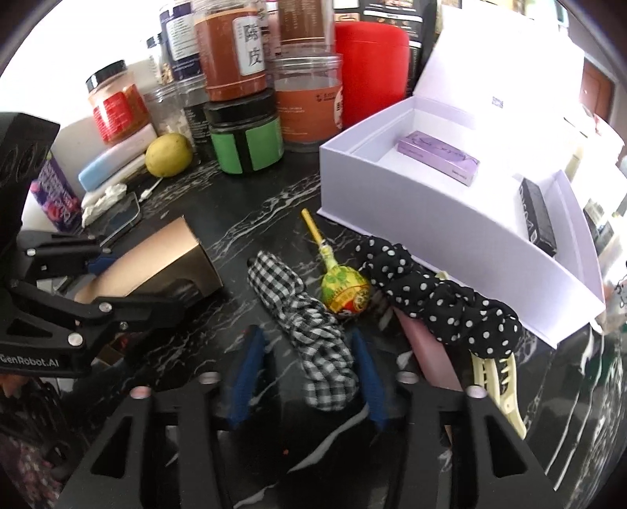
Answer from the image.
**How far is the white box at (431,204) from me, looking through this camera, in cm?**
Roughly 11.7cm.

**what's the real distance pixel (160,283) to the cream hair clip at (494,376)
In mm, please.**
The distance is about 176mm.

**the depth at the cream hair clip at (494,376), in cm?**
I'd say 8.1cm.

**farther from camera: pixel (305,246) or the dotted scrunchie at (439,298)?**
Pixel (305,246) sits farther back.

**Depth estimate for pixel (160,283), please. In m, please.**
About 0.112m.

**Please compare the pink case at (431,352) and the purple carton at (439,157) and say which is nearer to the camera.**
That would be the pink case.

